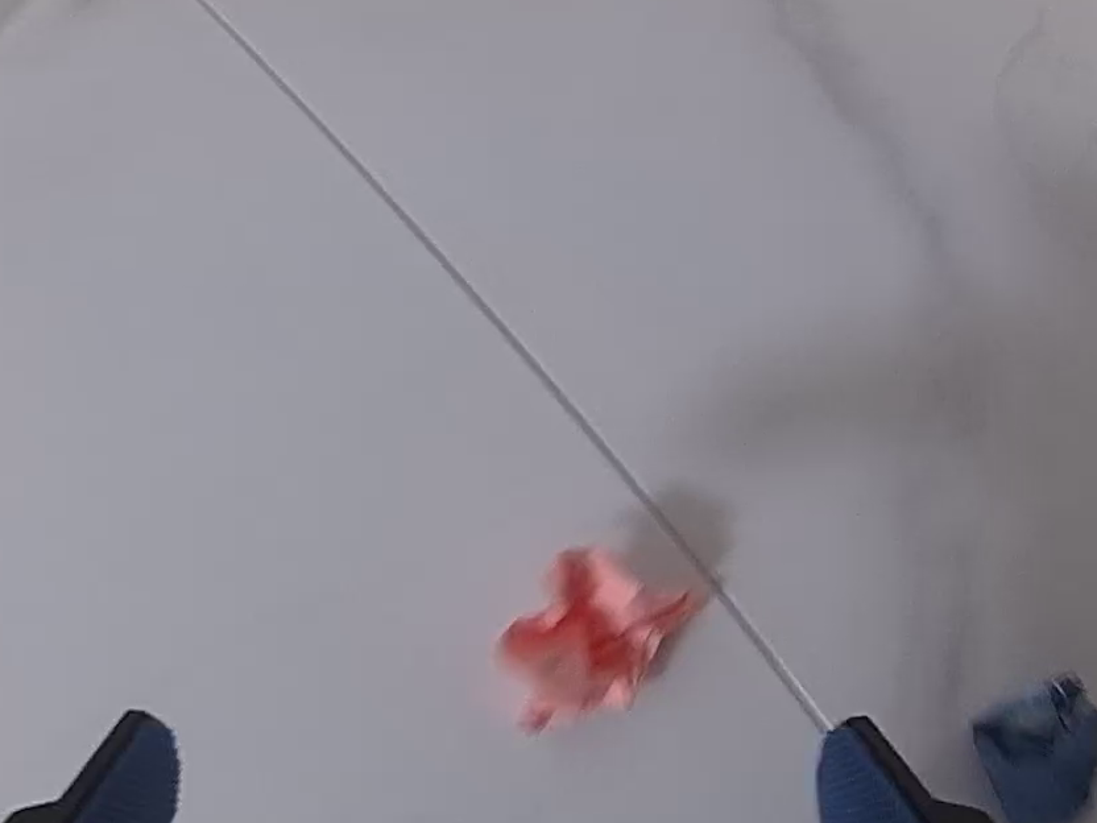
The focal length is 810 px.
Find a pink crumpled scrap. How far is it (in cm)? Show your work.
Position in the image: (593, 637)
Opposite edges: (523, 726), (633, 575)
Size in the image = sqrt((633 - 523)^2 + (726 - 575)^2) = 187 px
Real size ≈ 4.7 cm
Distance from the camera = focal length * real size / size in the image = 810 * 4.7 / 187 = 20.4 cm
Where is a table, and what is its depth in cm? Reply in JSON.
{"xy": [273, 340], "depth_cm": 23.9}
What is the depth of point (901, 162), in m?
0.286
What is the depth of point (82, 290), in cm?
24.8
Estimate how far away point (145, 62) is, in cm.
30.5
